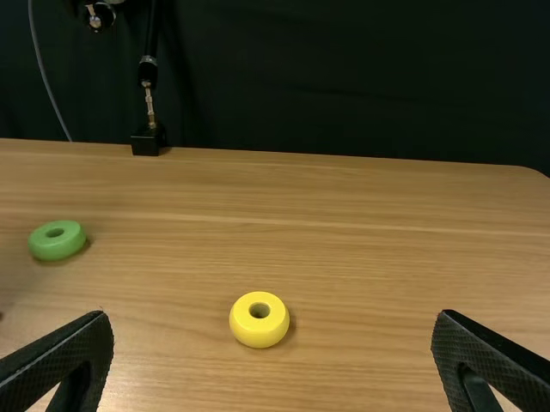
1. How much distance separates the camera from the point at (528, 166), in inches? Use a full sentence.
Judging by eye, the point at (528, 166) is 27.2 in from the camera.
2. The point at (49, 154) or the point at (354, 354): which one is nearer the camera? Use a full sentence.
Between the point at (49, 154) and the point at (354, 354), the one more in the foreground is the point at (354, 354).
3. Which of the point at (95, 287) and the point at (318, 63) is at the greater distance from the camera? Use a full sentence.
Given the point at (95, 287) and the point at (318, 63), the farther one from the lens is the point at (318, 63).
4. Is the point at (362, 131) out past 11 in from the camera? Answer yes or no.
yes
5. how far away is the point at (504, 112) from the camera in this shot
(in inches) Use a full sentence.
Looking through the camera, the point at (504, 112) is about 25.3 in away.
